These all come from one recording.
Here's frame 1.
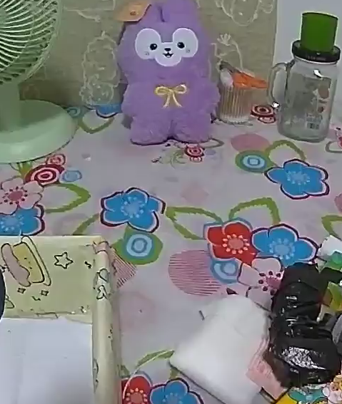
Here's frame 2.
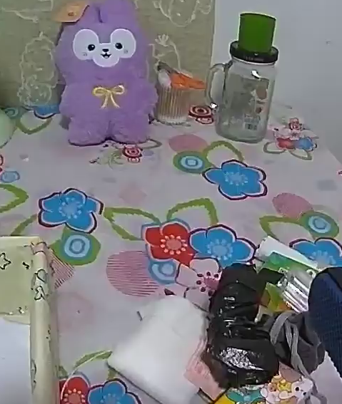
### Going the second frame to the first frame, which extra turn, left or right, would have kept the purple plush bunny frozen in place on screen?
right

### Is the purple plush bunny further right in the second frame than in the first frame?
no

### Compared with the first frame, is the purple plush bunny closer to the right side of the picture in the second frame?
no

